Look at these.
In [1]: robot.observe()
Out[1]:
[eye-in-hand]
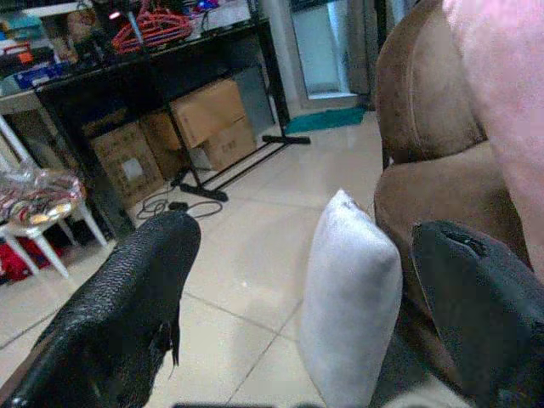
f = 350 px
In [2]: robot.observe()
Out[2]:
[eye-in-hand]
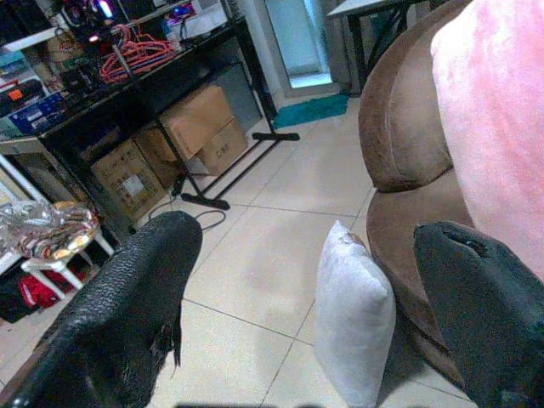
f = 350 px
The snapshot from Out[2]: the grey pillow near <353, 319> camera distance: 0.697 m
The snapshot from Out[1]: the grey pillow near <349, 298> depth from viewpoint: 0.560 m
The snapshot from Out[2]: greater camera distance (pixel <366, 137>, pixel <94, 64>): pixel <94, 64>
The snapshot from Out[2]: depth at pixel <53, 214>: 1.276 m
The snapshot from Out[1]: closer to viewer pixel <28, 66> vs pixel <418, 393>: pixel <418, 393>
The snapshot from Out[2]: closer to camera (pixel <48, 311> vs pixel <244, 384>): pixel <244, 384>
